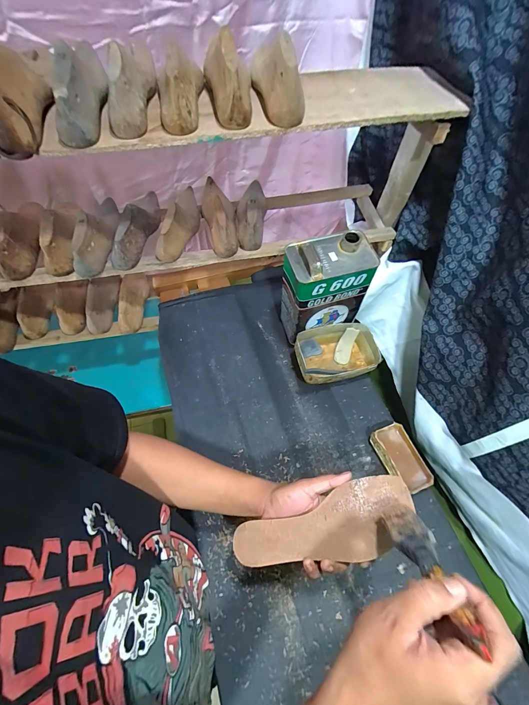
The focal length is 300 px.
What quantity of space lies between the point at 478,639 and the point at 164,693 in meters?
0.260

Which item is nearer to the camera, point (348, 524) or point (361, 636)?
point (361, 636)

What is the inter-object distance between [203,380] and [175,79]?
52.6 centimetres

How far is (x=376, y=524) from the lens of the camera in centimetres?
37.4

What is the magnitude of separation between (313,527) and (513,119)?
2.387ft

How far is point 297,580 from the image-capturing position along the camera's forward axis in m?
0.509

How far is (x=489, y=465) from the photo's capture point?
616mm

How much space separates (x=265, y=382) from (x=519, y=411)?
0.479 m

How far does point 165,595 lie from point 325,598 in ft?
1.097

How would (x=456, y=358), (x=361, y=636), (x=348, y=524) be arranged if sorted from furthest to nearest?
(x=456, y=358) → (x=348, y=524) → (x=361, y=636)

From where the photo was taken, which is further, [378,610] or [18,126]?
[18,126]

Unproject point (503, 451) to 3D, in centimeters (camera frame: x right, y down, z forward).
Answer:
(46.5, 19.2, 57.5)

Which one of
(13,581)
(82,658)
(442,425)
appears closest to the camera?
(13,581)

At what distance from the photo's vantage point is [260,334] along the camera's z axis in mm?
775

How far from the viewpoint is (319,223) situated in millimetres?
1083

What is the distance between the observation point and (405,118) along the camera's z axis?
47.8 centimetres

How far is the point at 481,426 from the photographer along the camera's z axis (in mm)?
602

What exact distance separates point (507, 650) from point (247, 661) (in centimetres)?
41.6

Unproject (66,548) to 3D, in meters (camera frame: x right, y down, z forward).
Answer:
(-0.141, 0.139, 0.209)

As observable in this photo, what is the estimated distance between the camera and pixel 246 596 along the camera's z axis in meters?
0.495

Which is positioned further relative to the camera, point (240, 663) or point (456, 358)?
point (456, 358)

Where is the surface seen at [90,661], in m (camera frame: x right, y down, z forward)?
(-0.122, 0.216, 0.207)

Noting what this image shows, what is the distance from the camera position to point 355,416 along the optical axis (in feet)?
2.151
